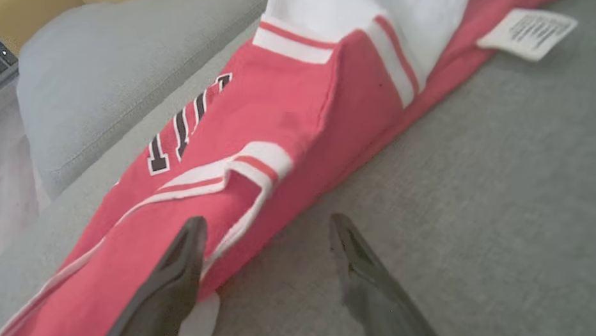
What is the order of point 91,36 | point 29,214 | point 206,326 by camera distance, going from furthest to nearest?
point 29,214
point 91,36
point 206,326

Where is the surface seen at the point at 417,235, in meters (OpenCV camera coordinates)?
(0.047, 0.027, 0.128)

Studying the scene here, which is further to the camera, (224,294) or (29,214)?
(29,214)

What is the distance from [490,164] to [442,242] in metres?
0.041

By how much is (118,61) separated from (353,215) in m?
0.555

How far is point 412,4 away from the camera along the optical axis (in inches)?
6.70

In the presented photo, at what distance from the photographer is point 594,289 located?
0.103m

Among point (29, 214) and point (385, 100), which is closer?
point (385, 100)

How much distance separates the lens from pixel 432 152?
0.149 meters

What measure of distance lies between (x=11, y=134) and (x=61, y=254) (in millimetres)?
2346

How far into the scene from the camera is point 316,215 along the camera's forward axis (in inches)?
5.82

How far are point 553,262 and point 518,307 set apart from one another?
0.020 meters

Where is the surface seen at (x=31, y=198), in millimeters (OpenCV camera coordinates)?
(-1079, 121, 1129)

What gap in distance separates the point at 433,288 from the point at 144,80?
0.493 metres

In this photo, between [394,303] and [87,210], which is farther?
[87,210]

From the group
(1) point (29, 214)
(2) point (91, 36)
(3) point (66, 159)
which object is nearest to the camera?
(3) point (66, 159)

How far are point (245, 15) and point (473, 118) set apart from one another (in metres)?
0.482

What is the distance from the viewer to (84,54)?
2.240 feet

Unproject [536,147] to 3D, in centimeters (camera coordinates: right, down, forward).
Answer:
(9.8, -0.8, 13.6)

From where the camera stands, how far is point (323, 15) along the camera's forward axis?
16.6 centimetres

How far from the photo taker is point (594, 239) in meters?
0.111

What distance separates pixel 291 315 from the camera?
0.402 feet

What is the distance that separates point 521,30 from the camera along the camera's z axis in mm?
160
